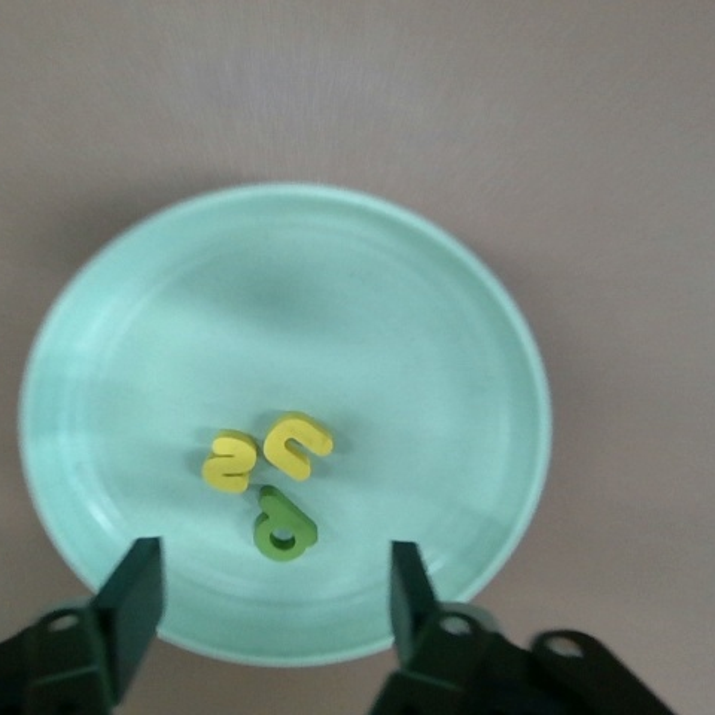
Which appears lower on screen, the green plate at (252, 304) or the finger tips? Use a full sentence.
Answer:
In the picture, the finger tips appear lower than the green plate at (252, 304).
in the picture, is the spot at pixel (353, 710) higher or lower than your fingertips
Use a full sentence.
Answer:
In the picture, the spot at pixel (353, 710) appears lower than the fingertips.
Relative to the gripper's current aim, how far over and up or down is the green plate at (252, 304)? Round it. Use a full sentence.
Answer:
The sideways and vertical offset from the gripper's axis to the green plate is 0.01 m to the left and 0.07 m up.
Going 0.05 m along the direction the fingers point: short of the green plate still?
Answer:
Yes
